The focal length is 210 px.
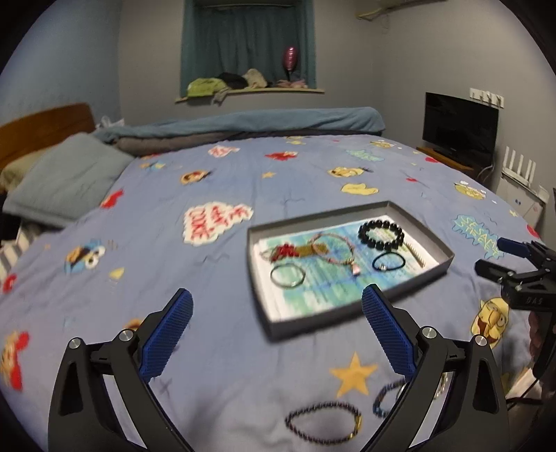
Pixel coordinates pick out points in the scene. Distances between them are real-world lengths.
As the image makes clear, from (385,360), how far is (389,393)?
41mm

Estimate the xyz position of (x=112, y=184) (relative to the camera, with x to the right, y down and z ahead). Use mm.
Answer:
(-645, -175, 637)

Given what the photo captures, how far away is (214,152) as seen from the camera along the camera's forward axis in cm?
88.2

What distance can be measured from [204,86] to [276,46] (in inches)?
49.28

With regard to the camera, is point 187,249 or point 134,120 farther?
point 134,120

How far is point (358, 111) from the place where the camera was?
3.821 ft

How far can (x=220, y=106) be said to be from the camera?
1.942 meters

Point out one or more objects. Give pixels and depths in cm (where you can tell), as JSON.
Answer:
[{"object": "gold chain", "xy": [286, 250]}, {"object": "black bead bracelet", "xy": [364, 234]}, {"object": "pink tasselled bracelet", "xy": [355, 269]}, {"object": "silver ring", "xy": [272, 276]}, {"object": "shallow grey tray", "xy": [422, 228], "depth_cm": 32.1}, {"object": "television", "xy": [459, 125]}]

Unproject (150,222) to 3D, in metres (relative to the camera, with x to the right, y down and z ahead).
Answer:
(-0.292, -0.016, 0.430)

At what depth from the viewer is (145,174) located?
70.4cm

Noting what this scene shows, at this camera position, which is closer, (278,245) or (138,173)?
(278,245)

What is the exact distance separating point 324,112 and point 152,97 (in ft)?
5.970

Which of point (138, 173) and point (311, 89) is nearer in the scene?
point (138, 173)

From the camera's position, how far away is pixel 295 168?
26.62 inches

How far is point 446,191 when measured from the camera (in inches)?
20.07

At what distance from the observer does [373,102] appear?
7.089 ft

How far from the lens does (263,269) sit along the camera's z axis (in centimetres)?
31.7

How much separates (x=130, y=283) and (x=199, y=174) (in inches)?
18.87
